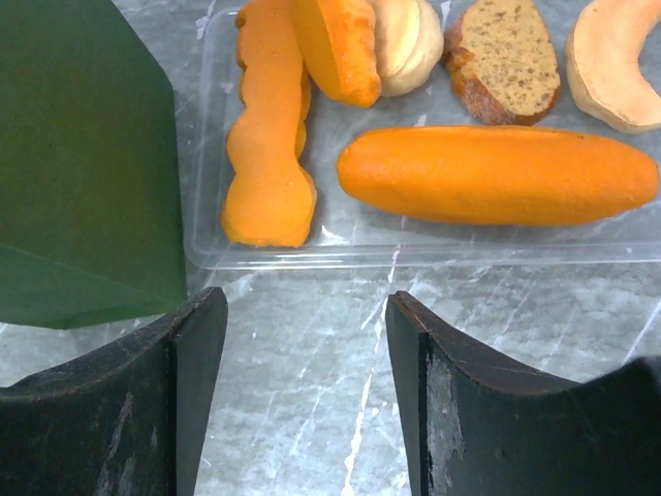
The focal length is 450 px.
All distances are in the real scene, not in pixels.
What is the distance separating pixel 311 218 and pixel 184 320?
23.2cm

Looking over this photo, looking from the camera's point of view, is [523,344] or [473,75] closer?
[523,344]

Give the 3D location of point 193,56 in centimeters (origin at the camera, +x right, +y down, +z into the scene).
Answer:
(-13.0, -18.2, 42.1)

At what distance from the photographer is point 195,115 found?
1.324 feet

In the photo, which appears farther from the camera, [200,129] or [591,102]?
[200,129]

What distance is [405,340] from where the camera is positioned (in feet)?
0.37

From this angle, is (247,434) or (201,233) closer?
(247,434)

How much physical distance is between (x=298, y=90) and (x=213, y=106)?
95mm

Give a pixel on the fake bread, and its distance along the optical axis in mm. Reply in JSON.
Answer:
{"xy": [498, 174], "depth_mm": 292}

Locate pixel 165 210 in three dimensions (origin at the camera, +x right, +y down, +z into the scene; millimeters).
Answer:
(-127, -29, 342)

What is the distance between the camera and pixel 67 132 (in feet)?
0.74

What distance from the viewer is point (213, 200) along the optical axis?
1.243ft

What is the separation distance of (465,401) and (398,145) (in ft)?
0.83

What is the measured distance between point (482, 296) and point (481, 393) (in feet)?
0.92

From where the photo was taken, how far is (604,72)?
32.0 centimetres

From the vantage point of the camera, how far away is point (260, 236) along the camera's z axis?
0.34m

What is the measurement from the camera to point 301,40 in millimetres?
352

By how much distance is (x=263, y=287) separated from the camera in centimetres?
35.4
